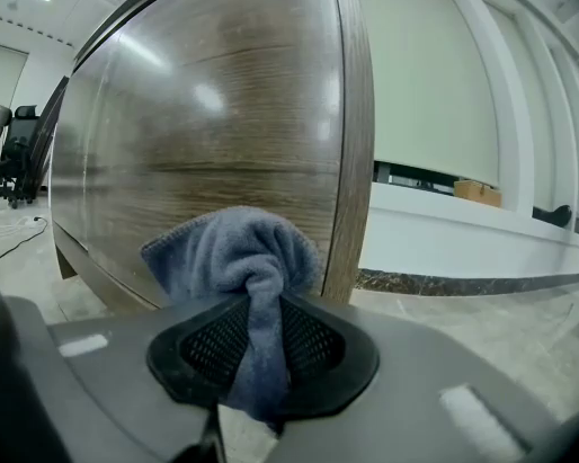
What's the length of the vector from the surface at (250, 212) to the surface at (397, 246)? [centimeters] I'd say 70.6 centimeters.
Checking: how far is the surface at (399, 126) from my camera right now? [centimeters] 64.0 centimeters from the camera.
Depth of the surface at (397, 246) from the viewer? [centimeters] Approximately 63.8 centimeters.
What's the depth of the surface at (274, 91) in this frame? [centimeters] Estimated at 8.7 centimeters.
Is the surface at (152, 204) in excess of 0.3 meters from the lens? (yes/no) No.
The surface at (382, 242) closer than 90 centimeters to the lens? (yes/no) Yes.
